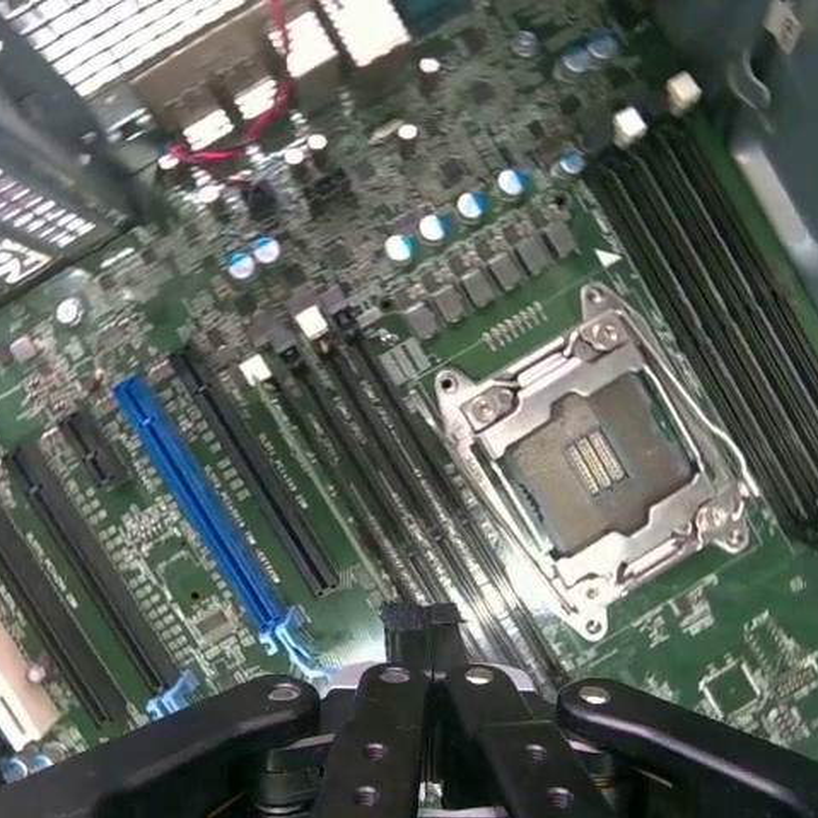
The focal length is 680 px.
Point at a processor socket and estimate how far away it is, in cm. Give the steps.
Position in the image: (588, 448)
Opposite edges: (532, 353), (669, 568)
Span in pixels = √((669 - 532)² + (568 - 353)²) = 255 px
Actual span ≈ 8.4 cm
Depth = focal length · actual span / span in pixels = 680 · 8.4 / 255 = 22.4 cm
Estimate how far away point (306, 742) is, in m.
0.097
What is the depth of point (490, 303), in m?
0.221
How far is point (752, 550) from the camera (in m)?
0.227
